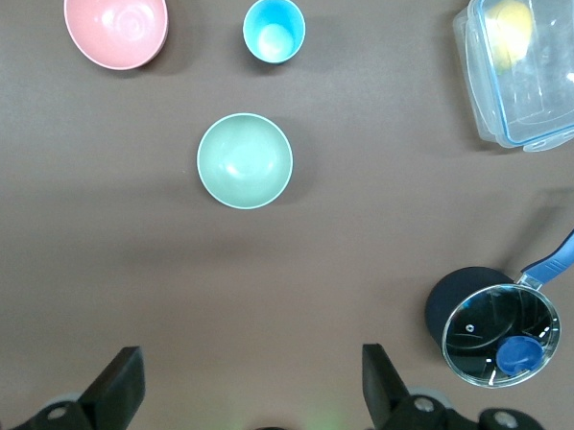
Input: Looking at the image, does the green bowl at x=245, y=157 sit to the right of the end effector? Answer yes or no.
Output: No.
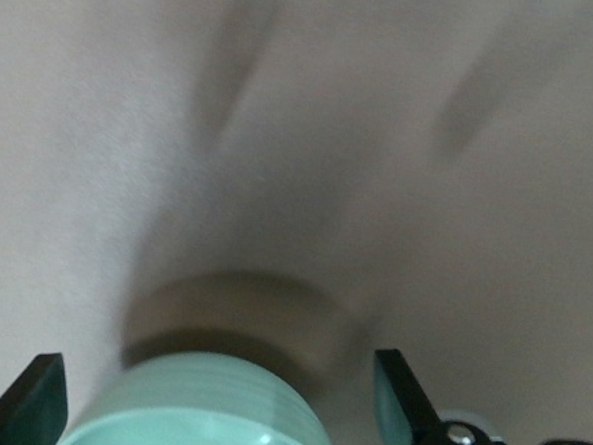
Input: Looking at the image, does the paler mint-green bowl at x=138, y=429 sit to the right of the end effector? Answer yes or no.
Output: No.
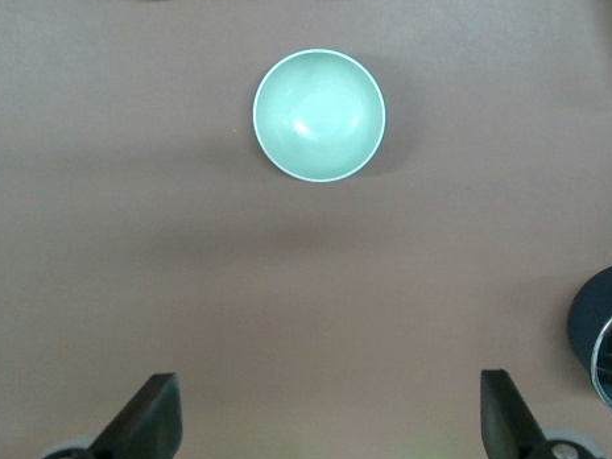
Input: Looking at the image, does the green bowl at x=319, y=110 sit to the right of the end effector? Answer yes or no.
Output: No.
